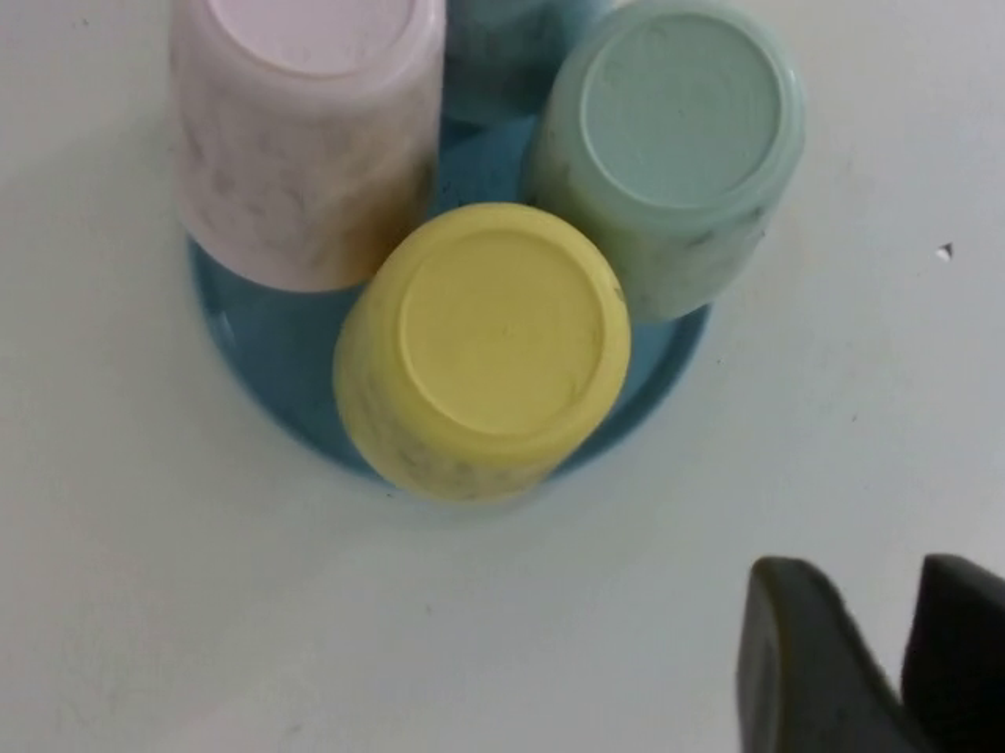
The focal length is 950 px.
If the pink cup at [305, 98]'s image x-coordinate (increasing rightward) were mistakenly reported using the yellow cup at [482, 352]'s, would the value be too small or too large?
too large
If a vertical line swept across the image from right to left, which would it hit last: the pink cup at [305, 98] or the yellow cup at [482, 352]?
the pink cup
